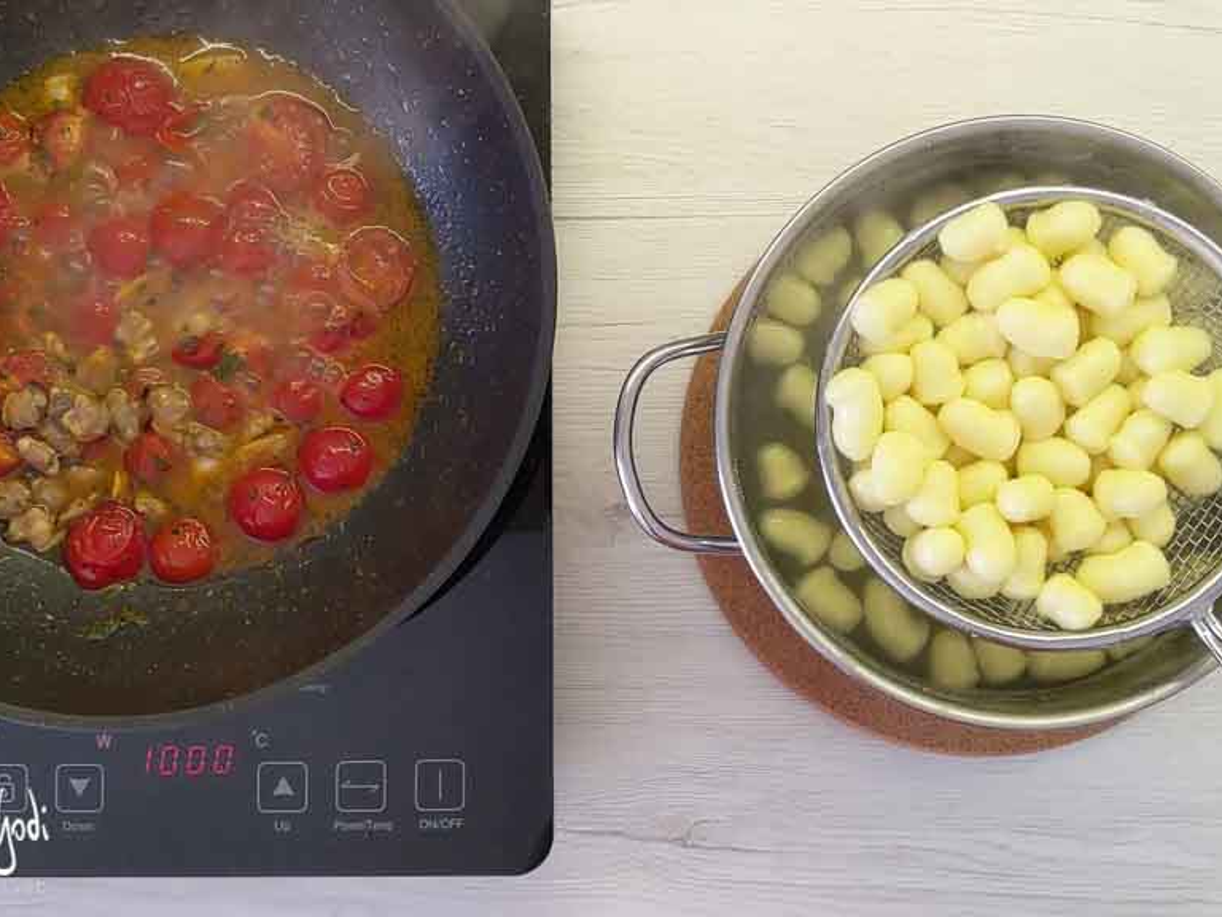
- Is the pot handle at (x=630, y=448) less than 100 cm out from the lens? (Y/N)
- Y
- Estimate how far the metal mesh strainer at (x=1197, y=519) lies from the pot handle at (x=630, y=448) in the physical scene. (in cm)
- 20.1 cm
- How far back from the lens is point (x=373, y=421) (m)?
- 0.630 m
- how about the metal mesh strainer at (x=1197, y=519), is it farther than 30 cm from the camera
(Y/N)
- Y
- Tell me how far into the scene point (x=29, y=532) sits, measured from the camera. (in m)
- 0.619 m
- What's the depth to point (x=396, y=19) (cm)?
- 61.5 cm
